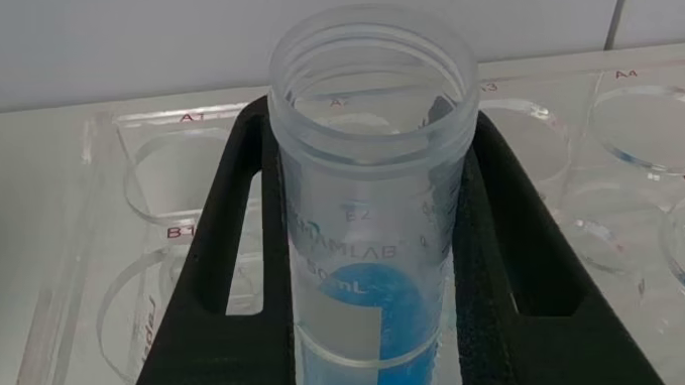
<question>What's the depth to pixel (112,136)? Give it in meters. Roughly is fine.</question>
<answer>Pixel (112,136) sits about 0.28 meters away.</answer>
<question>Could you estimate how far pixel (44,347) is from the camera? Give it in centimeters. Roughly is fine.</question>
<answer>Maybe 23 centimeters.</answer>
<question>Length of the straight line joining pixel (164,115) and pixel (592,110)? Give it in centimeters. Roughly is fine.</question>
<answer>18 centimeters or so.</answer>
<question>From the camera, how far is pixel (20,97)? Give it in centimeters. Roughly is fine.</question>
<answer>Approximately 29 centimeters.</answer>
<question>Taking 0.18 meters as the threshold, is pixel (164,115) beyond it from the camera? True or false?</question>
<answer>True</answer>
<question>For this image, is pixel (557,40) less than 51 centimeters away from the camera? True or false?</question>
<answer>True</answer>
